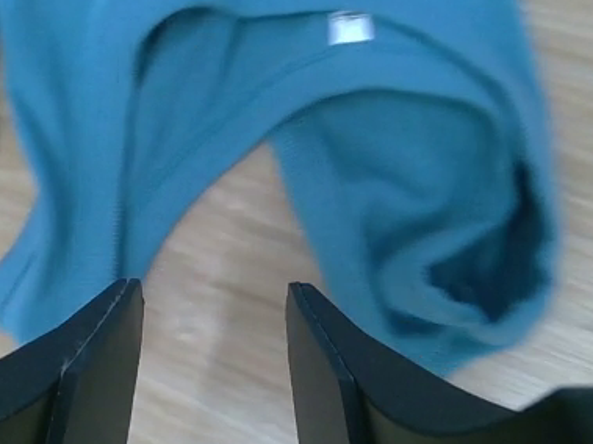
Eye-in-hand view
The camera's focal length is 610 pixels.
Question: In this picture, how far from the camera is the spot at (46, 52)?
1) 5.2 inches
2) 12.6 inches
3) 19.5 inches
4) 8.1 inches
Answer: 4) 8.1 inches

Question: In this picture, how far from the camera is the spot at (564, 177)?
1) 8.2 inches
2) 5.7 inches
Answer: 1) 8.2 inches

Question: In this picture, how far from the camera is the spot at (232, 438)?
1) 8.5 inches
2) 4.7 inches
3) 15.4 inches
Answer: 1) 8.5 inches

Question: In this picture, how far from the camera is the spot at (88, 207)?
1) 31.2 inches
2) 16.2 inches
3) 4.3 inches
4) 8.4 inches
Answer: 4) 8.4 inches

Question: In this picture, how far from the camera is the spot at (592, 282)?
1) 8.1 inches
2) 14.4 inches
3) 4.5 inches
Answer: 1) 8.1 inches

